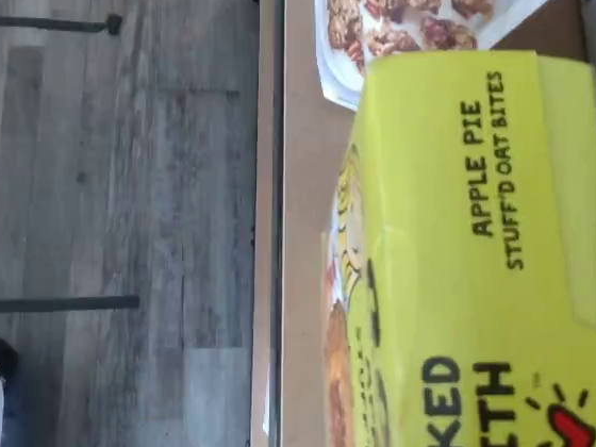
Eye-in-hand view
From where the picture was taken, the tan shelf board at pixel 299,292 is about 27.1 centimeters away.
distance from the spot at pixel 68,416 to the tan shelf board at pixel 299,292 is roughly 78.0 centimeters
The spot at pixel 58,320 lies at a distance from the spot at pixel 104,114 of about 33.8 centimeters.
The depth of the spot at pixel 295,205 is 28.3 centimeters.
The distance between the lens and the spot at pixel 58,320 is 96.8 centimeters.
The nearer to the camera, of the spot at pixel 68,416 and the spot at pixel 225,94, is the spot at pixel 68,416.
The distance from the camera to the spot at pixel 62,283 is 98.4 centimeters.
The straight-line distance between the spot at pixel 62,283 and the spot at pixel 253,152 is 36.2 centimeters.
